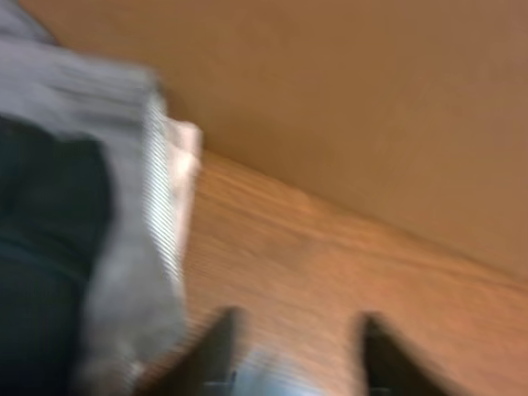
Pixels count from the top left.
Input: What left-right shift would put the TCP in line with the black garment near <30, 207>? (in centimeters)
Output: Looks like 12.3 cm to the left.
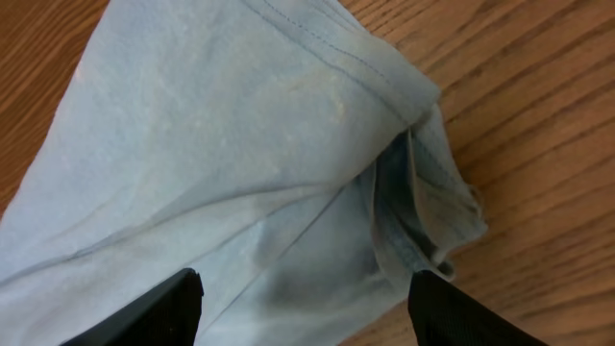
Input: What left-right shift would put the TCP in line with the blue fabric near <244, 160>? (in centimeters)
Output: Looks like 3.0 cm to the left.
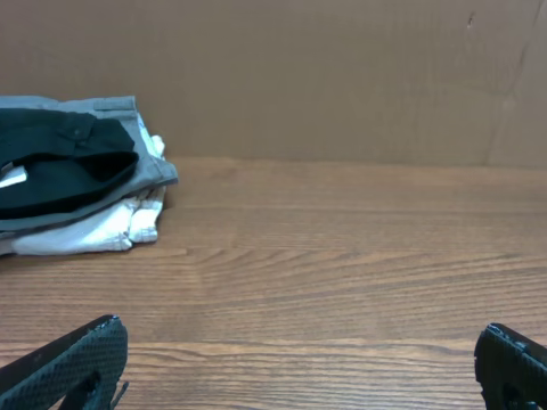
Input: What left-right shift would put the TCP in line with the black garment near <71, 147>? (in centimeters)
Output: Looks like 23.8 cm to the left.
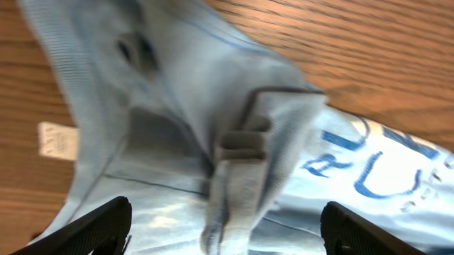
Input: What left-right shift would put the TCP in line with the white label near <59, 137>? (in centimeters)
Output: Looks like 11.3 cm to the left.
